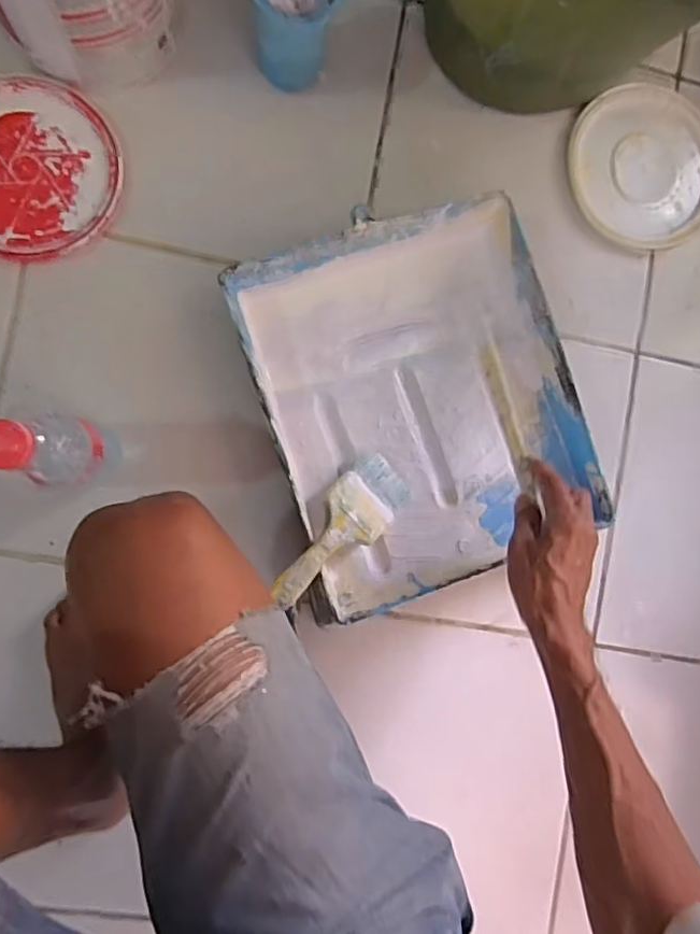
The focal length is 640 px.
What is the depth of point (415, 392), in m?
0.590
